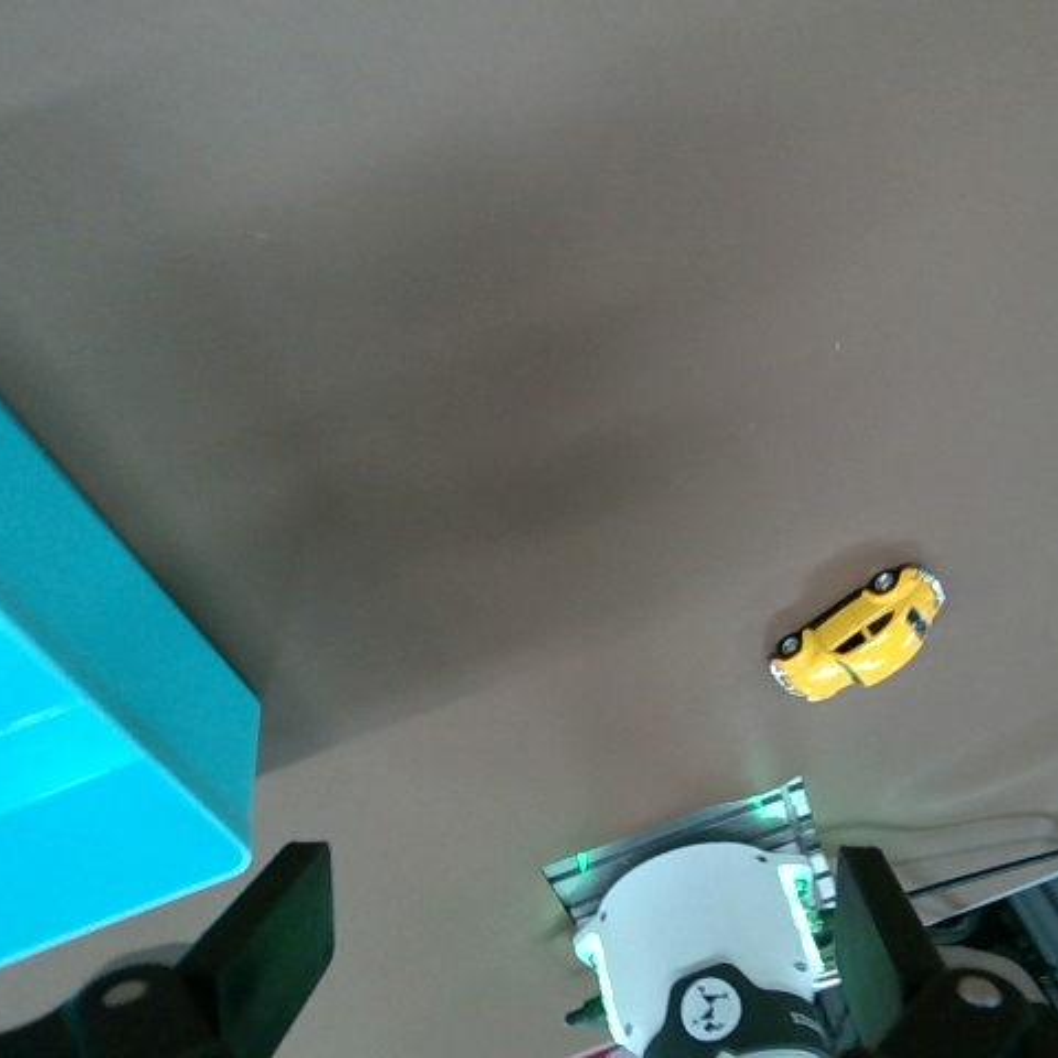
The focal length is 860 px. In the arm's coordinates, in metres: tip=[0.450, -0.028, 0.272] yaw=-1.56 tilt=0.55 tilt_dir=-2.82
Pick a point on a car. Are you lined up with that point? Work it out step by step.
Car: pixel (856, 631)
Going straight down, the gripper lands at: (501, 334)
Offset right in the image ~ 0.185 m
Offset up in the image ~ -0.189 m
Image right, in the arm's axes = (cos(yaw), sin(yaw)) = (cos(-1.56), sin(-1.56)) = (0.011, -1.000)
Image up, in the arm's axes = (-sin(yaw), cos(yaw)) = (1.000, 0.011)
Move = offset right * image right + offset up * image up = 0.185 * (0.011, -1.000) + (-0.189) * (1.000, 0.011) = (-0.187, -0.187) m
New position = tip + move = (0.450, -0.028) + (-0.187, -0.187) = (0.263, -0.215) m
Distance to move = sqrt((-0.187)**2 + (-0.187)**2) = 0.264 m
Lined up (within 0.02 m)? 0.264 >= 0.02, so no
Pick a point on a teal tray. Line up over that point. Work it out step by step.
Teal tray: pixel (62, 664)
Going straight down, the gripper lands at: (501, 334)
Offset right in the image ~ -0.185 m
Offset up in the image ~ -0.080 m
Image right, in the arm's axes = (cos(yaw), sin(yaw)) = (cos(-1.56), sin(-1.56)) = (0.011, -1.000)
Image up, in the arm's axes = (-sin(yaw), cos(yaw)) = (1.000, 0.011)
Move = offset right * image right + offset up * image up = -0.185 * (0.011, -1.000) + (-0.080) * (1.000, 0.011) = (-0.082, 0.184) m
New position = tip + move = (0.450, -0.028) + (-0.082, 0.184) = (0.368, 0.156) m
Distance to move = sqrt((-0.082)**2 + 0.184**2) = 0.201 m
Lined up before moving (within 0.02 m)? 0.201 >= 0.02, so no
